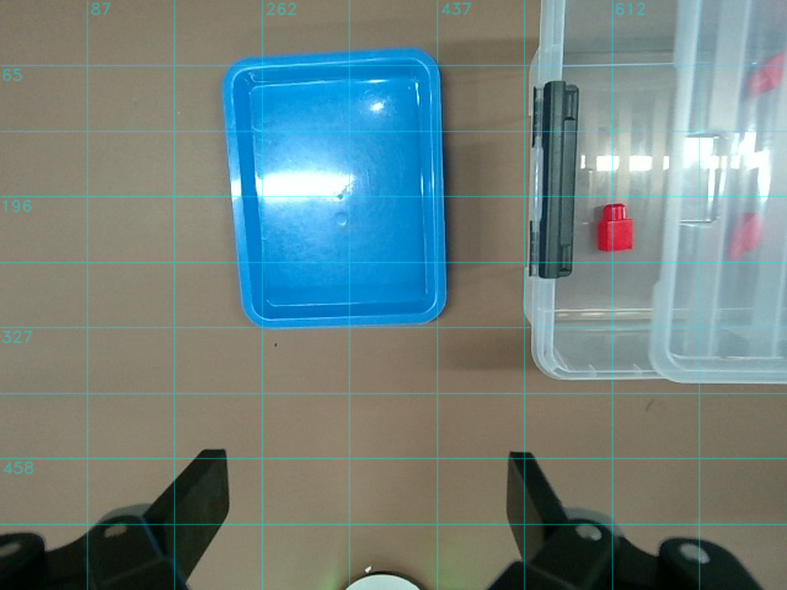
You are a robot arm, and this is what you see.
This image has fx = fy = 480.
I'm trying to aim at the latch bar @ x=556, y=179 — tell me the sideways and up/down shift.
Right 15.5 centimetres / up 14.9 centimetres
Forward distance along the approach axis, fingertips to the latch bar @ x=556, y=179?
28.5 centimetres
